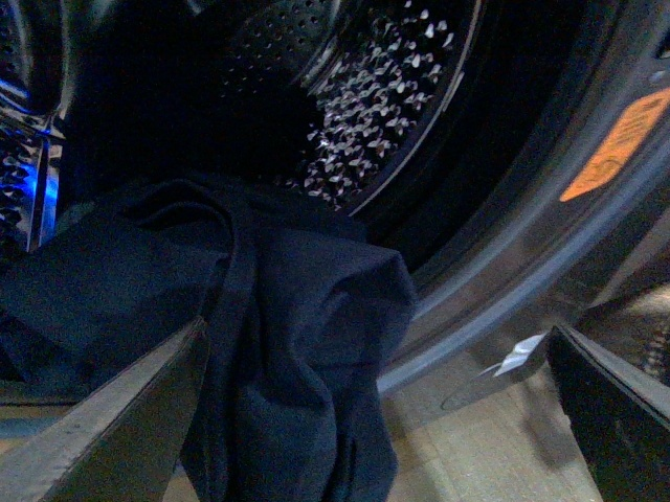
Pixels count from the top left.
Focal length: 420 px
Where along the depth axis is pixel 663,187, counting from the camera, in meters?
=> About 0.261 meters.
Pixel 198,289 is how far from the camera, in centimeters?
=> 20.9 centimeters, roughly.
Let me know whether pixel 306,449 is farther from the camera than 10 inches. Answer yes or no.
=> no
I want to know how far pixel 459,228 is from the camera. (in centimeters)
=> Around 28.8 centimeters.
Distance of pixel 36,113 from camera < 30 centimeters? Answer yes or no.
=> no
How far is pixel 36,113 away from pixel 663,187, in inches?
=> The distance is about 23.7 inches.
